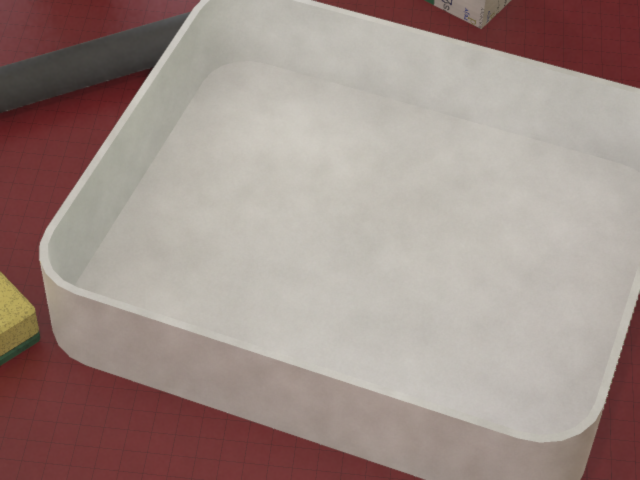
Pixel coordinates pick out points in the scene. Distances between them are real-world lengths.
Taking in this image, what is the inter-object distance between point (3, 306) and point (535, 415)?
26.5cm

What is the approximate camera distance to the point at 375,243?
0.80 metres

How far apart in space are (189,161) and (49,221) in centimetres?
8.5

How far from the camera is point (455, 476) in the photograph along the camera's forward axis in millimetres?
695

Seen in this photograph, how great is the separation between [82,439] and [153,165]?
0.586 ft

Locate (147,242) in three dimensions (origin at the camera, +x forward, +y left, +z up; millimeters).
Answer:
(793, 91, -1)

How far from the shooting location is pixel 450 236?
0.80 metres

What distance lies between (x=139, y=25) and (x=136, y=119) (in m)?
0.14

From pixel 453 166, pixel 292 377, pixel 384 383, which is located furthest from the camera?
pixel 453 166

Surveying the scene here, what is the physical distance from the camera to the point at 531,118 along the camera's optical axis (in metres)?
0.84

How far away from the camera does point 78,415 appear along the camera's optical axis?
2.377 ft

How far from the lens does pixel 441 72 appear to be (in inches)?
33.00

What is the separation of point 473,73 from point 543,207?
0.08 meters

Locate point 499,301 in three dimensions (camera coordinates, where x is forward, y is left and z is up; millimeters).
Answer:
(773, -92, -32)

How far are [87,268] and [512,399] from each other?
0.23 m

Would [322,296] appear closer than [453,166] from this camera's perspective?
Yes

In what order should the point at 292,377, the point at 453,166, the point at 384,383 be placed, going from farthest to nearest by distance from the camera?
the point at 453,166 > the point at 384,383 > the point at 292,377

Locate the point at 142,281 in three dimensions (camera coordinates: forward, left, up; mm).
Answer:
(775, 92, -21)

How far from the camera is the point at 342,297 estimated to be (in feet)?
2.53

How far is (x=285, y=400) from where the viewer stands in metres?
0.70

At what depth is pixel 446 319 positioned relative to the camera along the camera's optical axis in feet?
2.51
